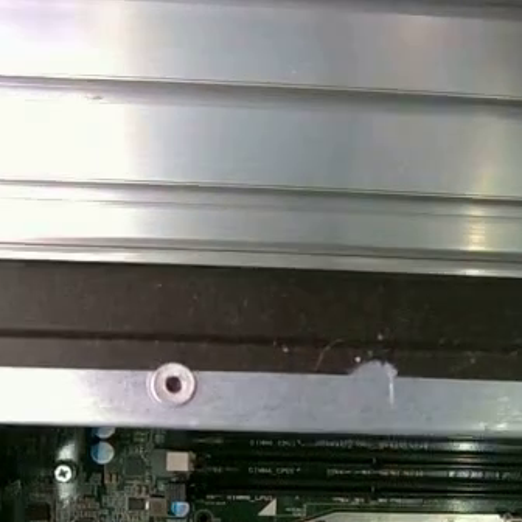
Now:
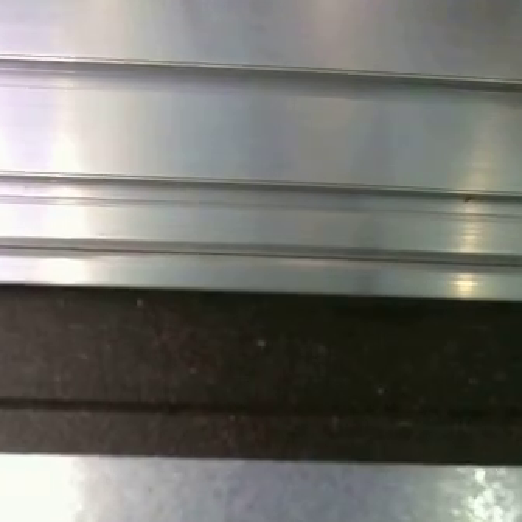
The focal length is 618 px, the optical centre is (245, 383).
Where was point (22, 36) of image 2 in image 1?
[172, 60]
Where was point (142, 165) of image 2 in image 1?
[277, 175]
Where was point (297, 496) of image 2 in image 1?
out of view
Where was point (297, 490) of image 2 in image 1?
out of view
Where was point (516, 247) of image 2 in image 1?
out of view
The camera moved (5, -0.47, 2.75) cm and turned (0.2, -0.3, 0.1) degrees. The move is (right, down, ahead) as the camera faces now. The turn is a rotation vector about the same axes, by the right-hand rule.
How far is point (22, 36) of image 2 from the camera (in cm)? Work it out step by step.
Same point in image 1: (172, 60)
Lens distortion: small
Corrected for the turn = (172, 60) rotated by (-0.2, 0.3, -0.1) degrees = (175, 63)
Parallax in x = 175 − 22 = 153 px
Pixels from centre = 175 − 245 = -70 px
Depth = (focal length × move right − pixels from centre × move ahead) / parallax = (618 × 5 − (-70) × 2.75) / 153 = (3090 − (-192.5)) / 153 = 3282.5 / 153 = 21.5 cm
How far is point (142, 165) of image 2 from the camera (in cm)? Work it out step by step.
Same point in image 1: (277, 175)
Lens distortion: small
Corrected for the turn = (277, 175) rotated by (-0.2, 0.3, -0.1) degrees = (280, 177)
Parallax in x = 280 − 142 = 138 px
Pixels from centre = 280 − 245 = 35 px
Depth = (focal length × move right − pixels from centre × move ahead) / parallax = (618 × 5 − 35 × 2.75) / 138 = (3090 − 96.25) / 138 = 2993.75 / 138 = 21.7 cm
